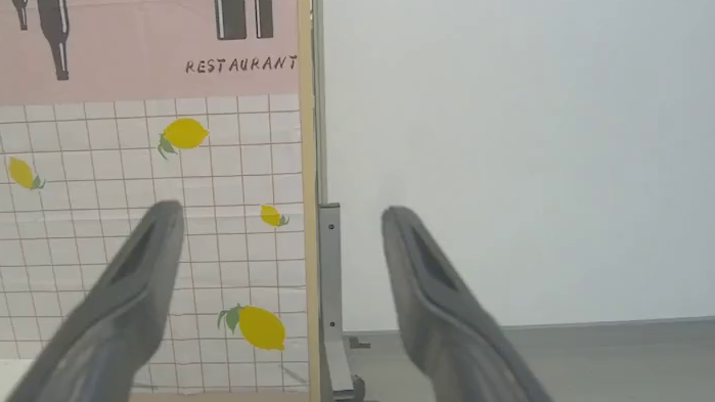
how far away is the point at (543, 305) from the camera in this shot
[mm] 1148
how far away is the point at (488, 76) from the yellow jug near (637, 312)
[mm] Not in the image.
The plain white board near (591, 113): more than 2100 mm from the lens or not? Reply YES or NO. NO.
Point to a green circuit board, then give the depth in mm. Not in view.
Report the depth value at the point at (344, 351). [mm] 1064
